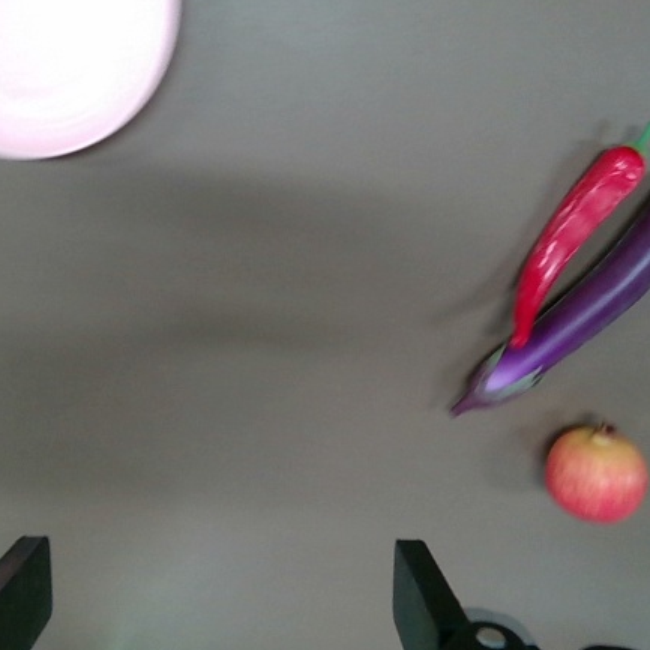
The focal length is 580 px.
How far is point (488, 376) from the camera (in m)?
0.47
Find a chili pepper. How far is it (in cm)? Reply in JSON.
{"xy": [611, 177], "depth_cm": 40.9}
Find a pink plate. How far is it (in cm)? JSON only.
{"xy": [14, 60], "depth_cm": 36.9}
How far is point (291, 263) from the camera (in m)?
0.44
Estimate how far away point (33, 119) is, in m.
0.38
